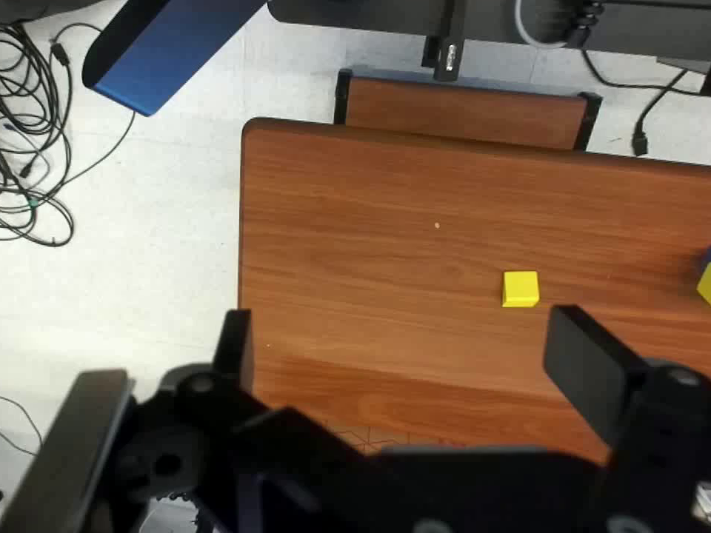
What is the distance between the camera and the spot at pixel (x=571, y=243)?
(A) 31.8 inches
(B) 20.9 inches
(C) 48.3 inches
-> (B) 20.9 inches
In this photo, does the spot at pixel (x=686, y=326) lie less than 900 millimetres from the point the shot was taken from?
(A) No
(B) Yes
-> (B) Yes
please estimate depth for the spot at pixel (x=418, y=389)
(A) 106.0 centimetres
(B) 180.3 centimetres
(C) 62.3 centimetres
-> (C) 62.3 centimetres
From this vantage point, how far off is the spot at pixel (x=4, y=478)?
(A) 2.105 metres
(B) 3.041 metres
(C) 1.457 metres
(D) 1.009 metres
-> (A) 2.105 metres
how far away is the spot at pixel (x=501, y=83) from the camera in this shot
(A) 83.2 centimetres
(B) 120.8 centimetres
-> (B) 120.8 centimetres
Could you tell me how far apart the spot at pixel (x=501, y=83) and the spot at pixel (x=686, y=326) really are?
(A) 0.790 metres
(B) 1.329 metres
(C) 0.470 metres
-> (A) 0.790 metres
